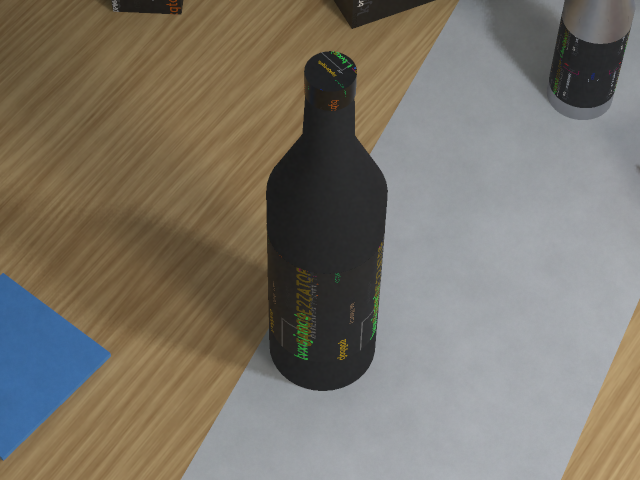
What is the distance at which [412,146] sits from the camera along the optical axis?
4.213ft

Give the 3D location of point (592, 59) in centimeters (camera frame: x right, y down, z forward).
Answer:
(20.5, -13.6, 124.2)

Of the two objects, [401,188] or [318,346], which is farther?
[401,188]

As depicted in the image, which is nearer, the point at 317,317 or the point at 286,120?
the point at 317,317

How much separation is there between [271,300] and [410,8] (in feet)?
1.193

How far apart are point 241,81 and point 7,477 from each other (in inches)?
15.03

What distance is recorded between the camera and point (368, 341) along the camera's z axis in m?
1.135

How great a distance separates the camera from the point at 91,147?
1279 millimetres

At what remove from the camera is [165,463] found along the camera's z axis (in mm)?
1126

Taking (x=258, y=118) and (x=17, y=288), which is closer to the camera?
(x=17, y=288)

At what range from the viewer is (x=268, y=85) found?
1317 mm

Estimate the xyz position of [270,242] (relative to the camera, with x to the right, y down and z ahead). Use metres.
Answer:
(-0.032, 0.002, 1.049)

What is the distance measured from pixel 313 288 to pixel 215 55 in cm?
34.5

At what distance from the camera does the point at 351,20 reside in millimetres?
1345

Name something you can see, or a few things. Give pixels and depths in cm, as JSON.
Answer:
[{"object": "bottle", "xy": [325, 238], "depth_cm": 100.5}]

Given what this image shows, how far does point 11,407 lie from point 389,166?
0.344 metres

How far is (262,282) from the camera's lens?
121.1cm

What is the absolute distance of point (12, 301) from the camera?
1193mm
